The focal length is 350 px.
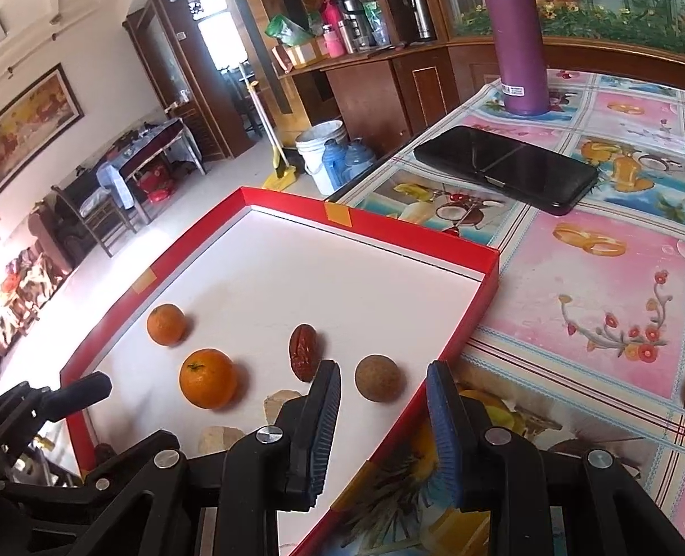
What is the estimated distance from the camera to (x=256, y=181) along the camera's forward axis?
262.5cm

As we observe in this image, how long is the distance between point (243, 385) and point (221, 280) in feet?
0.360

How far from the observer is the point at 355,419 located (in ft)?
0.530

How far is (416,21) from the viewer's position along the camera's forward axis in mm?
1200

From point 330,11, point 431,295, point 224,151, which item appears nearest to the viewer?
point 431,295

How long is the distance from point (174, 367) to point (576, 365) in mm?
254

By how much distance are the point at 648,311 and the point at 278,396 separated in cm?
21.1

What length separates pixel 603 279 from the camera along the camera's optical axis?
16.6cm

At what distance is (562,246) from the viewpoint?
0.643 feet

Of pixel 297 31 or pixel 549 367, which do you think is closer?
pixel 549 367

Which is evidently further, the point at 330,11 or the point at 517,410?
the point at 330,11

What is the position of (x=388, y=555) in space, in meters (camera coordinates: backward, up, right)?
(-0.112, -0.118, 0.016)

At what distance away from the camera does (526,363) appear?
15.4cm

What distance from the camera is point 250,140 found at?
3522 millimetres

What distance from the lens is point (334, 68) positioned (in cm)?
141.9

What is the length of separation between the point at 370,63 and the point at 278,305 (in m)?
1.387

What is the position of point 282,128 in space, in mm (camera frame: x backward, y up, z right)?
(-2211, 1026, -435)

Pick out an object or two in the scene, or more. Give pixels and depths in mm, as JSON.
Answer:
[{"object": "longan", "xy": [377, 378], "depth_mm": 155}, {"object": "flowered tablecloth", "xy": [634, 265], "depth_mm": 161}, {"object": "purple flask", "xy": [517, 35], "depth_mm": 292}, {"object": "black phone", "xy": [505, 168], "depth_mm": 260}, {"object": "red-rimmed white tray", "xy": [471, 311], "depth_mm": 157}]
